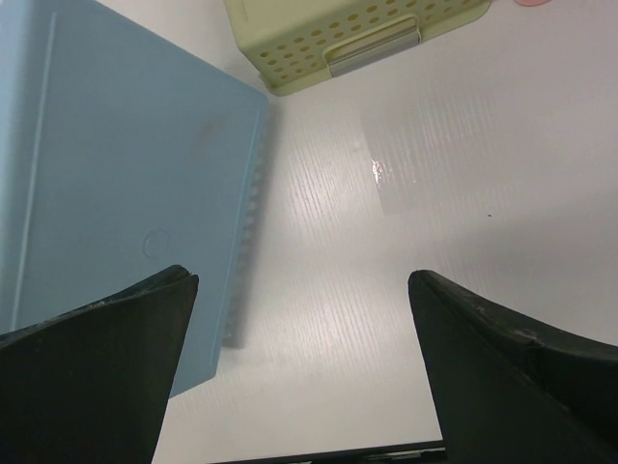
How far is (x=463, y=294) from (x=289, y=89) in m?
0.297

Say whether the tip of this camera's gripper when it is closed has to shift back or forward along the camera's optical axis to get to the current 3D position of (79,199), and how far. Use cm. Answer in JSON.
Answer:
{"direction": "forward", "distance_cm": 5.2}

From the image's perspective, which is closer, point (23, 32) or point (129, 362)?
point (129, 362)

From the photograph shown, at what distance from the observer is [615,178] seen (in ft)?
0.980

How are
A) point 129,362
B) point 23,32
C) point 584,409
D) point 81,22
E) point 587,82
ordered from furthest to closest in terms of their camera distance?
point 587,82 > point 81,22 > point 23,32 > point 129,362 > point 584,409

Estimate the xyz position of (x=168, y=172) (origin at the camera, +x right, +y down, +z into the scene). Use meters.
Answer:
(-0.091, -0.037, 0.249)

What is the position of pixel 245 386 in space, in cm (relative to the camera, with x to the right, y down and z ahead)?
(-6.3, 16.2, 39.0)

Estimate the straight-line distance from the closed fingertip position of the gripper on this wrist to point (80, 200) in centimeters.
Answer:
13.4

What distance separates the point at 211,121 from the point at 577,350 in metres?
0.258

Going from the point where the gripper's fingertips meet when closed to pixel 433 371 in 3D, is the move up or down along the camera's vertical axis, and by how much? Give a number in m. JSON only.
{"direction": "down", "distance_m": 0.028}

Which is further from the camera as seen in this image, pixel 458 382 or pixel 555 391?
pixel 458 382

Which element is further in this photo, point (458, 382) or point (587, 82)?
point (587, 82)

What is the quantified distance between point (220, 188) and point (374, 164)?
0.459ft

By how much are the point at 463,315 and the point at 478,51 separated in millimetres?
297

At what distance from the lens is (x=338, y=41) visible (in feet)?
0.994

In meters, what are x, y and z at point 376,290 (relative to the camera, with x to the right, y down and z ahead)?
(0.064, 0.057, 0.351)

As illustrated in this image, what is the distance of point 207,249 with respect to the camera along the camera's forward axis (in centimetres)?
30.0

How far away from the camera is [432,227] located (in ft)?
1.101

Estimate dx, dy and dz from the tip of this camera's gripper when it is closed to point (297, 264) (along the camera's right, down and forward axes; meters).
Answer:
(-0.006, 0.016, 0.219)

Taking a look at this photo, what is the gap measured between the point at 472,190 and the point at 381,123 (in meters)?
0.099

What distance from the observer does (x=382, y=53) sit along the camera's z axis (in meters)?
0.332

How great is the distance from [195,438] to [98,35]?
0.390 metres

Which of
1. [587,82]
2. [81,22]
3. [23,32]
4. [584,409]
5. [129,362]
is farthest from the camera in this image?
[587,82]

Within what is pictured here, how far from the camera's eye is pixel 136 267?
0.793ft

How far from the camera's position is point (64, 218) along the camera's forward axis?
196 millimetres

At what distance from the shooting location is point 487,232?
0.324 meters

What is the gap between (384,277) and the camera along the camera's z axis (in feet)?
1.142
